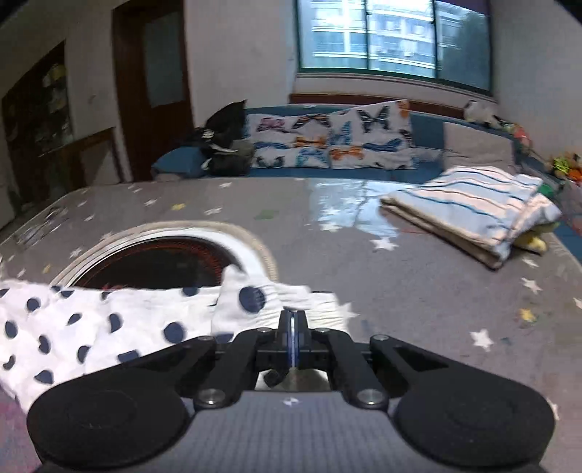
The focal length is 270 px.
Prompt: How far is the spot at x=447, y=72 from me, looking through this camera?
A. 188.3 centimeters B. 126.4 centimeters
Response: A.

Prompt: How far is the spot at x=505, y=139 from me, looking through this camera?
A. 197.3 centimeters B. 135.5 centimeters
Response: B.

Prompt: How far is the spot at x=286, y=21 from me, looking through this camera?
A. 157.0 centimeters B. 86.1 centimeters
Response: A.

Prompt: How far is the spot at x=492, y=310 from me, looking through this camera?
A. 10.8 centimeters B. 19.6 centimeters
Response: B.

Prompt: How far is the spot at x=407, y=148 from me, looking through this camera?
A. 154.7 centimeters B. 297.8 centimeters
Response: A.

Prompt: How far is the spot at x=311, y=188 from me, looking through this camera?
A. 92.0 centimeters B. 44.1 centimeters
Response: B.

